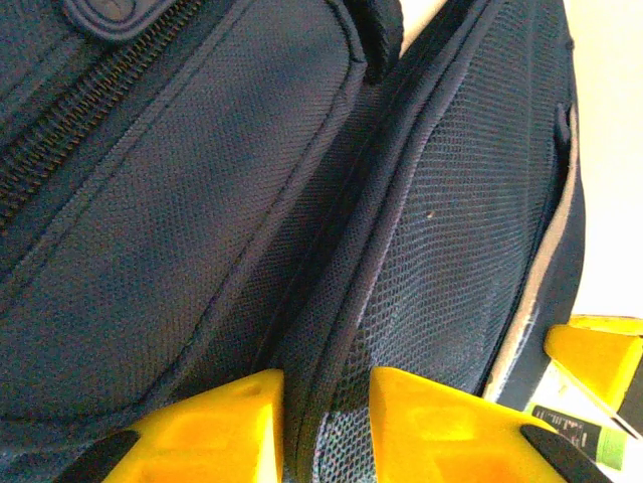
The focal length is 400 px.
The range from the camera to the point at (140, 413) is 7.8 cm.
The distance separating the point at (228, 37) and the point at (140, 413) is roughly 8.1 cm.
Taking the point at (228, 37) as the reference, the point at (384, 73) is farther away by 2.9 cm.
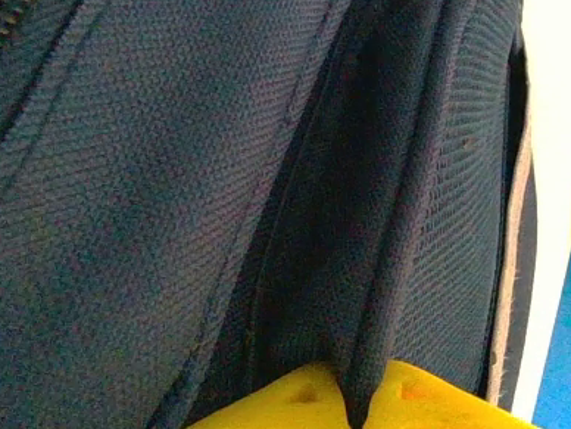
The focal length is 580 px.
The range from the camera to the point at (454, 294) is 10.2 cm.
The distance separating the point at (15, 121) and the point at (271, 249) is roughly 4.6 cm.
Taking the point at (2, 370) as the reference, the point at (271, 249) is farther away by 3.5 cm.
